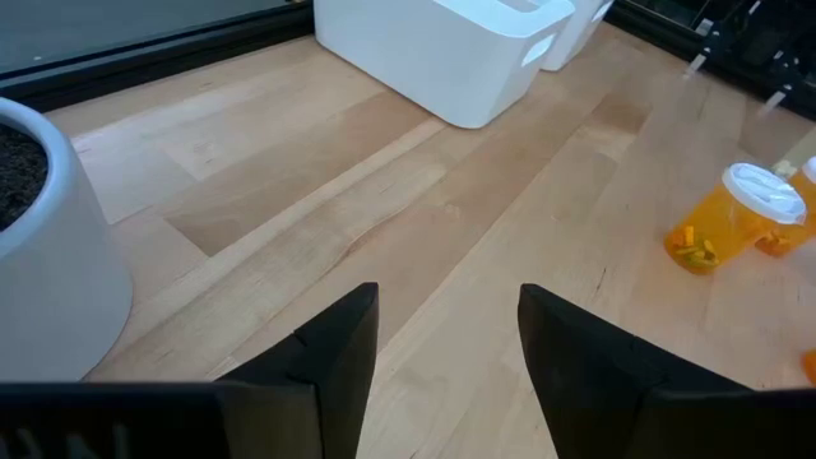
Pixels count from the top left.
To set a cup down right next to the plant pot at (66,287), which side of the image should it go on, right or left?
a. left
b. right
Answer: a
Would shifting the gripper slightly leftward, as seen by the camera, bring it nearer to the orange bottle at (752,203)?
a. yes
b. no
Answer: b
